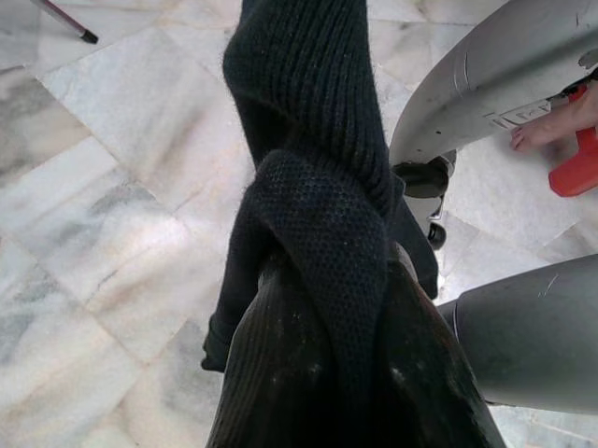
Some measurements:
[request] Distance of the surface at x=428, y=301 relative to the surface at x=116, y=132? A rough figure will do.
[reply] 1015 mm.
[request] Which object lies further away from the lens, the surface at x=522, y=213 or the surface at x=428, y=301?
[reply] The surface at x=522, y=213.
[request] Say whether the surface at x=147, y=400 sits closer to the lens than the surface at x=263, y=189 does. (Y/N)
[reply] N.
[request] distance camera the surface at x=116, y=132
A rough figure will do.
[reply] 922 mm.
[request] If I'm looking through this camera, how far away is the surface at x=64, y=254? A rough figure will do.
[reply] 840 mm.
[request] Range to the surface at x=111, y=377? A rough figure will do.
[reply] 772 mm.
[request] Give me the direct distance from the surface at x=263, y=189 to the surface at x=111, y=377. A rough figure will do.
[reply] 869 mm.
